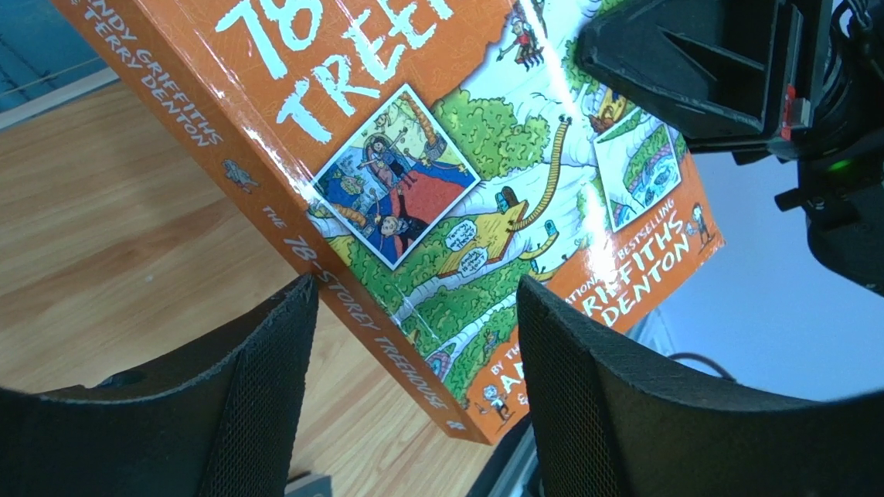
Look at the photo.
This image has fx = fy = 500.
TCP to the orange book near (x=351, y=67) along tool axis: 3 cm
the blue book near (x=7, y=63) horizontal offset from tool tip: left by 17 cm
the orange book near (x=351, y=67) horizontal side vs hand: left
end effector advance needed to reach the blue book near (x=7, y=63): 10 cm
